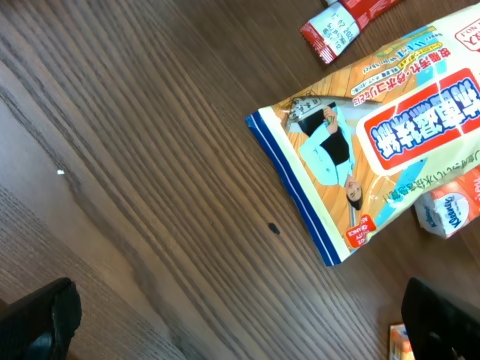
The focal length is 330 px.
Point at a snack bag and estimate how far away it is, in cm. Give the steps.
Location: (437, 108)
Endpoints: (382, 47), (453, 179)
Apparent size = √((453 - 382)² + (179 - 47)²) = 150 px
Real size ≈ 11.2 cm
Depth = focal length × real size / apparent size = 330 × 11.2 / 150 = 24.6 cm
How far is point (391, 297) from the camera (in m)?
0.309
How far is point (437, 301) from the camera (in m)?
0.079
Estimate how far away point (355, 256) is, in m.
0.292
